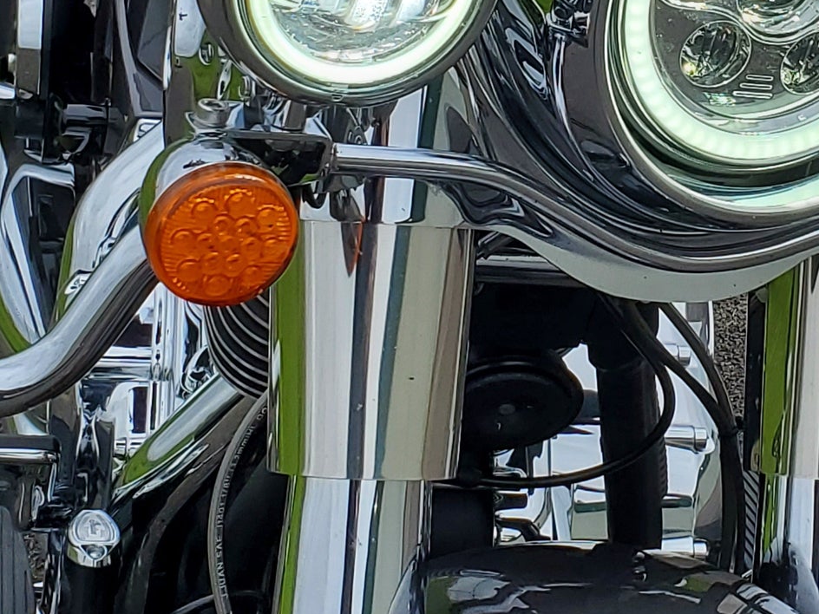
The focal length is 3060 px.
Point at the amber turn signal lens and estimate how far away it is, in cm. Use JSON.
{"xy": [220, 234], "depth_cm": 136.5}
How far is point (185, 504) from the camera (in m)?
1.818
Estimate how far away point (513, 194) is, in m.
1.405
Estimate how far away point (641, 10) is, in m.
1.337
